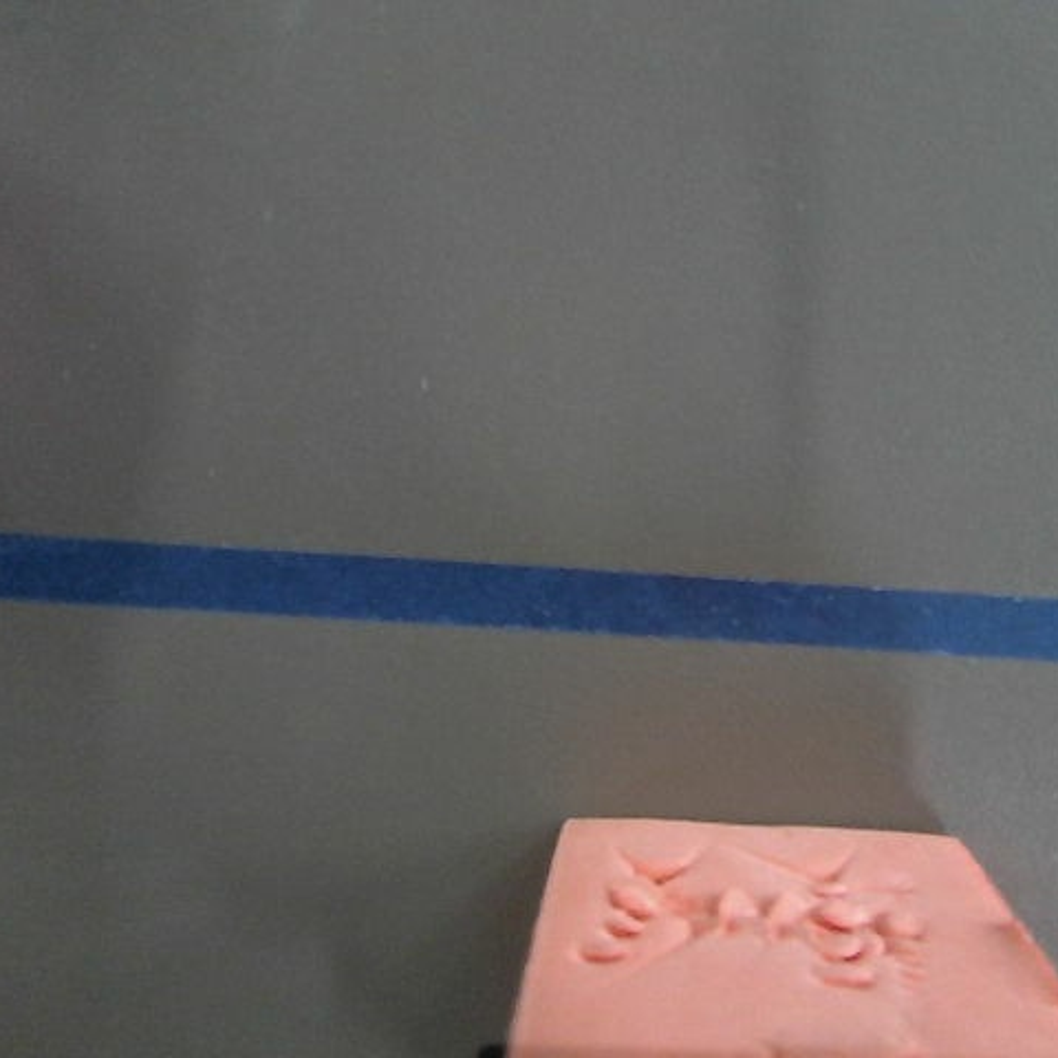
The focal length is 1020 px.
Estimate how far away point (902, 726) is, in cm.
15.9
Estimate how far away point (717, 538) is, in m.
0.15
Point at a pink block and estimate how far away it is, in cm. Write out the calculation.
Position in the image: (691, 937)
Opposite edges: (534, 938), (1032, 938)
Size in pixels = 1032 - 534 = 498 px
True size ≈ 6.0 cm
Distance = focal length * true size / size in pixels = 1020 * 6.0 / 498 = 12.3 cm
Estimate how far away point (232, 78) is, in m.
0.14
